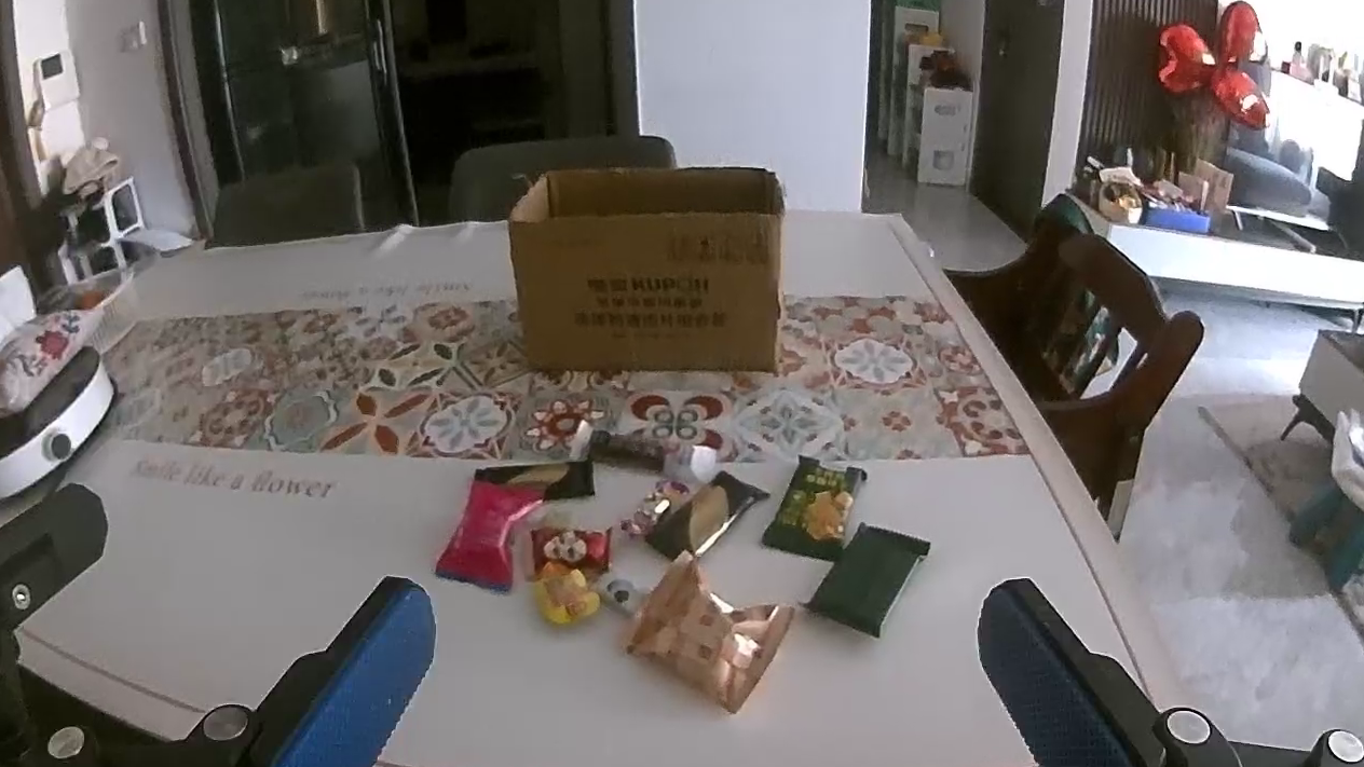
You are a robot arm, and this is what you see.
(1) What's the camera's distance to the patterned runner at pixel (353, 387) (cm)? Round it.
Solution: 59 cm.
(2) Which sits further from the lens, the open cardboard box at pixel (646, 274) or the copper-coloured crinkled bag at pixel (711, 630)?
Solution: The open cardboard box.
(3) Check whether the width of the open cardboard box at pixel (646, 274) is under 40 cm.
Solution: Yes.
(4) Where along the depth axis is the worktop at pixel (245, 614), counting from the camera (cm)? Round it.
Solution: 35 cm.
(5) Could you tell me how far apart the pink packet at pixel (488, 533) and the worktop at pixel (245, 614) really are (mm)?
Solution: 190 mm.
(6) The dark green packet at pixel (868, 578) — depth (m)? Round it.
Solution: 0.38 m.
